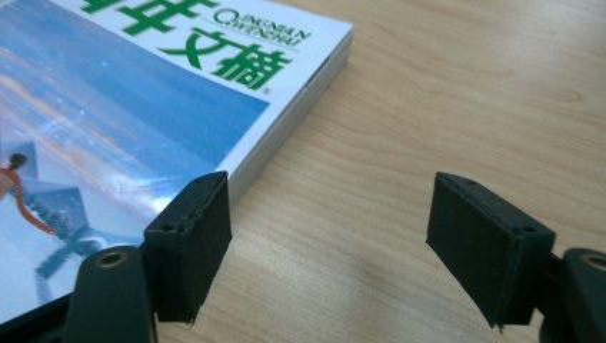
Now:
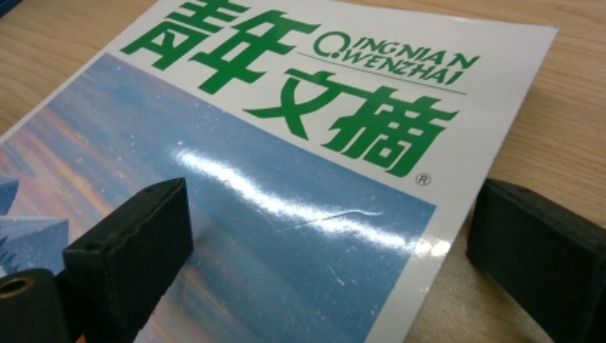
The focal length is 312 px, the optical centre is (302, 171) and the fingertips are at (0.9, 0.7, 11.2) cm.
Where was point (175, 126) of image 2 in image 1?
[100, 53]
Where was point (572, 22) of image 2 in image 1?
[378, 32]
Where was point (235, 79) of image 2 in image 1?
[151, 28]
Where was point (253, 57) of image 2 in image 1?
[167, 16]
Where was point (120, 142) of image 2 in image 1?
[49, 58]
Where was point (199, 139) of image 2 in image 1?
[120, 63]
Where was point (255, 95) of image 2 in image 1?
[166, 40]
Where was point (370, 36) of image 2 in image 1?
[252, 14]
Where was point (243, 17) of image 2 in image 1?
out of view
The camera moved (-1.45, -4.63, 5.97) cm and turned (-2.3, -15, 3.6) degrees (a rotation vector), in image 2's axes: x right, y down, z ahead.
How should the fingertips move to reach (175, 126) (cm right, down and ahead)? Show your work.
In image 1: (100, 53)
Lens distortion: small
With the camera's turn undone = (100, 53) rotated by (2.3, 15, -3.6) degrees = (193, 63)
Disparity in y = 63 - 126 = -63 px
Pixels from centre = 63 - 171 = -108 px
Depth = (focal length × move down - pixels from centre × move ahead) / disparity = (312 × (-4.63) - (-108) × 5.97) / (-63) = (-1444.56 - (-644.76)) / (-63) = -799.8 / (-63) = 12.7 cm
Right of the camera = (x - centre x) × depth / focal length = (175 - 302) × 12.7 / 312 = -5.2 cm
Down from the camera = (y - centre y) × depth / focal length = (126 - 171) × 12.7 / 312 = -1.8 cm
From the fingertips = (right, down, depth) - fingertips = (-5.2, -1.8, 12.7) - (0.9, 0.7, 11.2) = (-6.1, -2.5, 1.5) cm
Between the fingers? no
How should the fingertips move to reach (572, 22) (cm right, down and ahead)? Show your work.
In image 1: (378, 32)
Lens distortion: small
With the camera's turn undone = (378, 32) rotated by (2.3, 15, -3.6) degrees = (464, -7)
Disparity in x = 464 - 572 = -108 px
Pixels from centre = 464 - 302 = 162 px
Depth = (focal length × move right - pixels from centre × move ahead) / disparity = (312 × (-1.45) - 162 × 5.97) / (-108) = (-452.4 - 967.14) / (-108) = -1419.54 / (-108) = 13.1 cm
Right of the camera = (x - centre x) × depth / focal length = (572 - 302) × 13.1 / 312 = 11.3 cm
Down from the camera = (y - centre y) × depth / focal length = (22 - 171) × 13.1 / 312 = -6.3 cm
From the fingertips = (right, down, depth) - fingertips = (11.3, -6.3, 13.1) - (0.9, 0.7, 11.2) = (10.4, -7.0, 1.9) cm
Between the fingers? no
